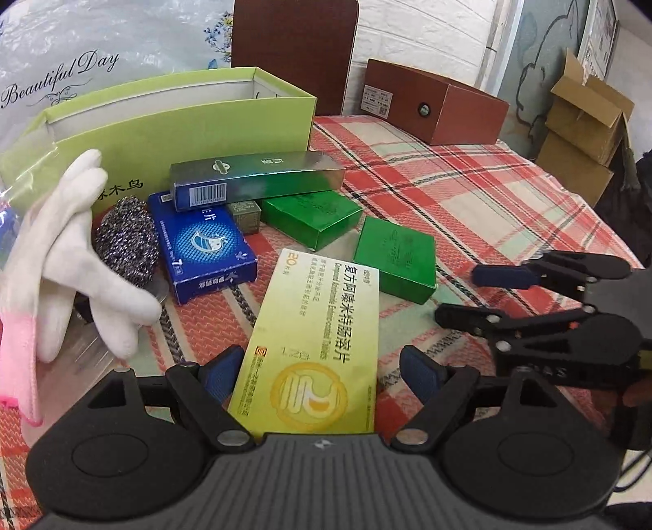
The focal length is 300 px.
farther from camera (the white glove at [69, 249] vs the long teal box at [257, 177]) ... The long teal box.
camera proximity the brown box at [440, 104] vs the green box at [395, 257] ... The green box.
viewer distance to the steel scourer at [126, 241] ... 0.151 m.
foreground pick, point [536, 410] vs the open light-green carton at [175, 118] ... Point [536, 410].
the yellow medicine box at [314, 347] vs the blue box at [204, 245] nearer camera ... The yellow medicine box.
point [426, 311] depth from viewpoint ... 0.204 m.
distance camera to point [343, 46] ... 0.395 m.
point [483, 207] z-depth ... 0.337 m.
